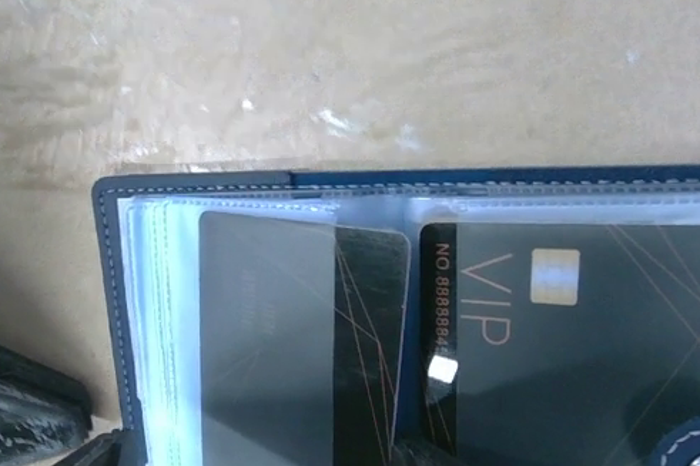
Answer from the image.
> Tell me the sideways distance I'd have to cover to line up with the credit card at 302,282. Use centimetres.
1 right
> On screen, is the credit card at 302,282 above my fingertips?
yes
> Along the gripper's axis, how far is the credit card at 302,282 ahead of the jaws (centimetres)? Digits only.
2
